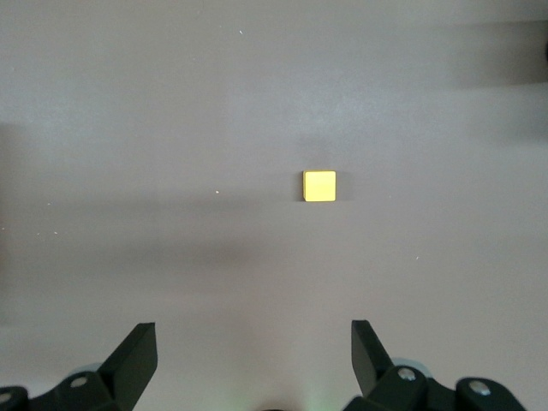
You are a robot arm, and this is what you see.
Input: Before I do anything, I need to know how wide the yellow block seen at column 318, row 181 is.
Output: 5.3 cm.
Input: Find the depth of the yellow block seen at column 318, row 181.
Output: 55.0 cm.
